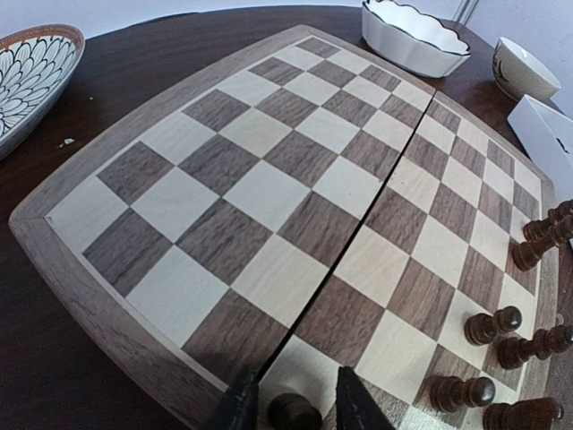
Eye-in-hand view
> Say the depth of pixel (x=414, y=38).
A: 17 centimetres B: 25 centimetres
B
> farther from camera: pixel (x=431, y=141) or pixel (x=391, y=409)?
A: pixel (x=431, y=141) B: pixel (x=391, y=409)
A
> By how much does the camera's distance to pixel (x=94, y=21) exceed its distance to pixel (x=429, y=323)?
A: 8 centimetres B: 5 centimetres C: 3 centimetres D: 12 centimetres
D
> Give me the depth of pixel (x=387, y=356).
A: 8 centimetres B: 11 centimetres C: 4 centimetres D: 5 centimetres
B
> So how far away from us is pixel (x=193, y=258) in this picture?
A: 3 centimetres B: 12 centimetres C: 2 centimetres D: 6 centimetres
B
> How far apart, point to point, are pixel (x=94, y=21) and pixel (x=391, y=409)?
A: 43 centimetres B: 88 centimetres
A
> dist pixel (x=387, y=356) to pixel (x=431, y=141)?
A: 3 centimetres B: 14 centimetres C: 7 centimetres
B
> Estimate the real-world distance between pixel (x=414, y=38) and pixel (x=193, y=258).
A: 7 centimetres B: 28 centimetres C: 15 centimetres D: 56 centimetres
B
